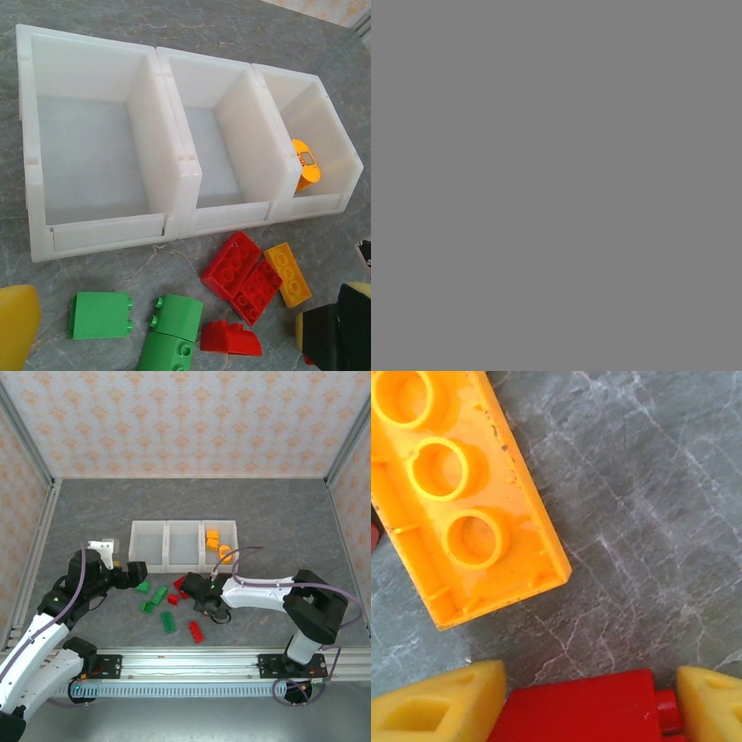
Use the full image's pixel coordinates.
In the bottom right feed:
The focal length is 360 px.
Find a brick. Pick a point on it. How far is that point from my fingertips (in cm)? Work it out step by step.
Where the fingertips would meet: pixel (594, 681), depth ≈ 9.3 cm
Brick: pixel (571, 733), depth ≈ 7.3 cm
Ahead = object depth − fingertip depth = 7.3 − 9.3 = -2.0 cm
Right of the fingertips ≈ -0.5 cm
Down from the fingertips ≈ 0.3 cm
Straight-line distance = √(ahead² + right² + down²) = √((-2.0)² + (-0.5)² + 0.3²) = 2.1 cm
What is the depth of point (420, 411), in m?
0.08
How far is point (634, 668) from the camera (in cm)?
9.3
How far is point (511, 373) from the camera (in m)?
0.08
